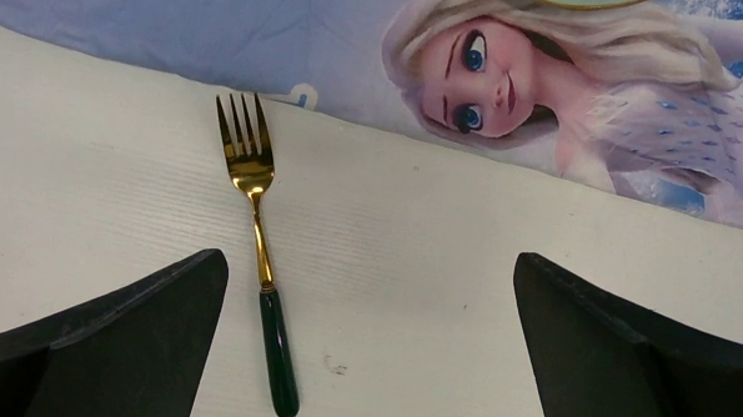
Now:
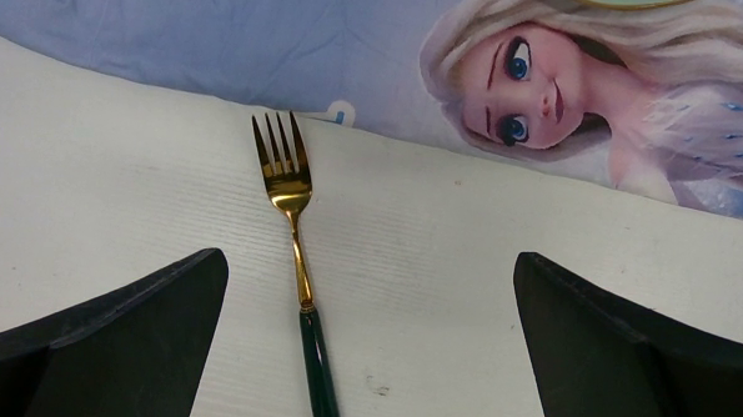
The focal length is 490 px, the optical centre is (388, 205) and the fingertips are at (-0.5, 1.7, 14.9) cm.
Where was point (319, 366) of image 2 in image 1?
[278, 347]
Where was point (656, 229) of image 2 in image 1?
[596, 215]
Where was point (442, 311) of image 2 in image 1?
[399, 293]
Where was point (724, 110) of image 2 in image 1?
[659, 108]
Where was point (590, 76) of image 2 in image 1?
[540, 71]
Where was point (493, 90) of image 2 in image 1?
[451, 80]
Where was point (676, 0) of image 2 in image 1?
[620, 3]
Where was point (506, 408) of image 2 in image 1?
[458, 387]
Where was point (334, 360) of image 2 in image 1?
[292, 340]
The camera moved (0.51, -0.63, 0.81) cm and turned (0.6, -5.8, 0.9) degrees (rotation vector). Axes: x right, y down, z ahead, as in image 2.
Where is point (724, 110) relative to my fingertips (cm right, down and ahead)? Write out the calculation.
Match in image 1: (659, 108)
Lens distortion: small
Without the rotation = (659, 108) rotated by (-0.6, 5.8, -0.9) degrees = (726, 102)
Disparity in y = 102 - 110 = -8 px, too small to triangulate
Estimated depth ~ 26.1 cm
Right of the camera ~ 18.2 cm
Down from the camera ~ -5.1 cm
From the fingertips = (right, down, depth) - fingertips = (18.2, -5.1, 26.1) - (-0.5, 1.7, 14.9) = (18.7, -6.8, 11.2) cm
If I closed now, would that point be between the fingertips? no
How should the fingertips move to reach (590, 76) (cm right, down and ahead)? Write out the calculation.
Match in image 1: (540, 71)
Lens distortion: small
Without the rotation = (540, 71) rotated by (-0.6, 5.8, -0.9) degrees = (594, 69)
Disparity in y = 69 - 76 = -7 px, too small to triangulate
Estimated depth ~ 24.9 cm
Right of the camera = (x - centre x) * depth / focal length = (590 - 388) * 24.9 / 490 = 10.3 cm
Down from the camera = (y - centre y) * depth / focal length = (76 - 205) * 24.9 / 490 = -6.6 cm
From the fingertips = (right, down, depth) - fingertips = (10.3, -6.6, 24.9) - (-0.5, 1.7, 14.9) = (10.8, -8.3, 10.0) cm
If I closed now, would that point be between the fingertips? no
